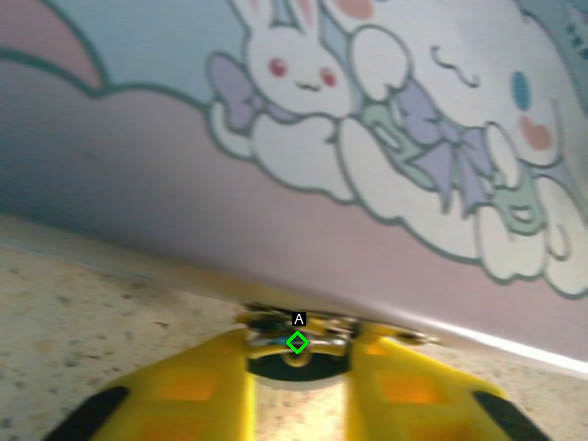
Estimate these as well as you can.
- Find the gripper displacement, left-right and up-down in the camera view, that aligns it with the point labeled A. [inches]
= 0.0 to the left, 0.6 up
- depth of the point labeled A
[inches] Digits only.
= 3.0
